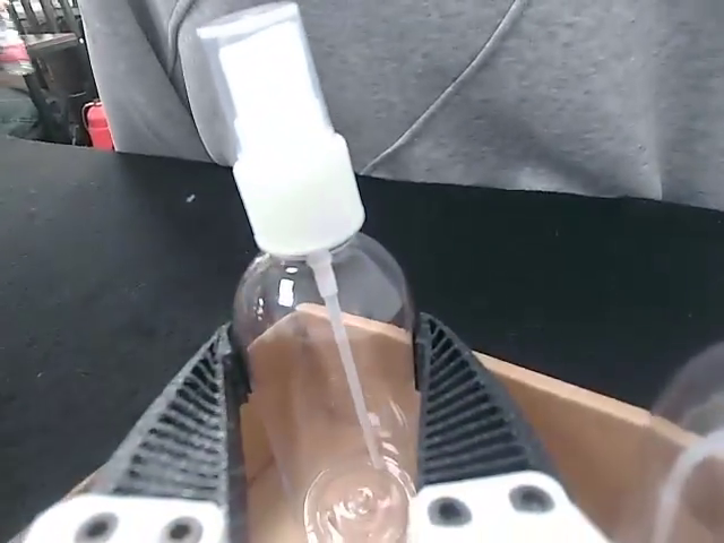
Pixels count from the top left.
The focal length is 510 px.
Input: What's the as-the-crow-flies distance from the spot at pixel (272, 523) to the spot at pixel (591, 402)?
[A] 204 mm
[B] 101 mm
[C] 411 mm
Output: [B]
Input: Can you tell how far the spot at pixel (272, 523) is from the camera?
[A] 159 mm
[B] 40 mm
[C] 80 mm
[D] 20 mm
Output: [A]
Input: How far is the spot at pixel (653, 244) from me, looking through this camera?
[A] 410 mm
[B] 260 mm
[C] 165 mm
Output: [B]
